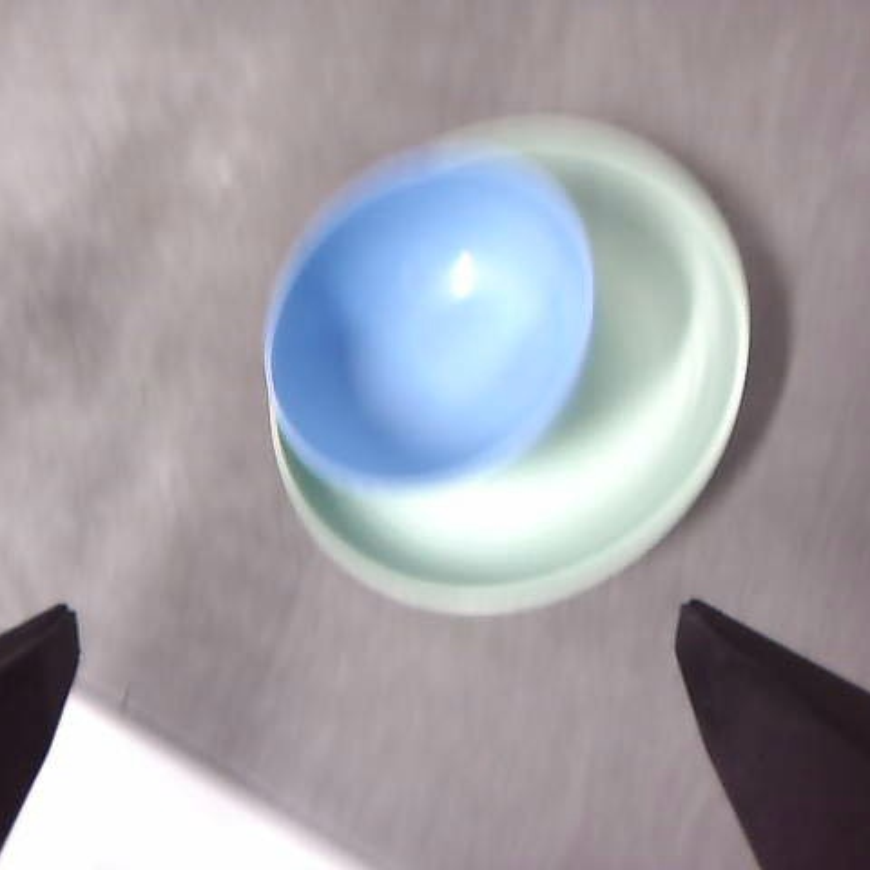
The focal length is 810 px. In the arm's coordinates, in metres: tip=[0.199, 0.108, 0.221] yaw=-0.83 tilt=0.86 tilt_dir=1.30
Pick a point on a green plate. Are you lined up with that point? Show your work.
Green plate: at (513, 539)
Spot straight below the gripper: (677, 677)
Offset right in the image ≈ -0.056 m
Offset up in the image ≈ 0.053 m
Image right, in the arm's axes = (cos(yaw), sin(yaw)) = (cos(-0.83), sin(-0.83)) = (0.675, -0.738)
Image up, in the arm's axes = (-sin(yaw), cos(yaw)) = (0.738, 0.675)
Move = offset right * image right + offset up * image up = -0.056 * (0.675, -0.738) + 0.053 * (0.738, 0.675) = (0.001, 0.077) m
New position = tip + move = (0.199, 0.108) + (0.001, 0.077) = (0.200, 0.185) m
Length of the move = sqrt(0.001^2 + 0.077^2) = 0.077 m
Lined up (within 0.02 m)? 0.077 >= 0.02, so no
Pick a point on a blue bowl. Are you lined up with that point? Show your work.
Blue bowl: at (428, 327)
Spot straight below the gripper: (677, 677)
Offset right in the image ≈ -0.090 m
Offset up in the image ≈ 0.151 m
Image right, in the arm's axes = (cos(yaw), sin(yaw)) = (cos(-0.83), sin(-0.83)) = (0.675, -0.738)
Image up, in the arm's axes = (-sin(yaw), cos(yaw)) = (0.738, 0.675)
Move = offset right * image right + offset up * image up = -0.090 * (0.675, -0.738) + 0.151 * (0.738, 0.675) = (0.051, 0.168) m
New position = tip + move = (0.199, 0.108) + (0.051, 0.168) = (0.250, 0.276) m
Length of the move = sqrt(0.051^2 + 0.168^2) = 0.176 m
Lined up (within 0.02 m)? 0.176 >= 0.02, so no
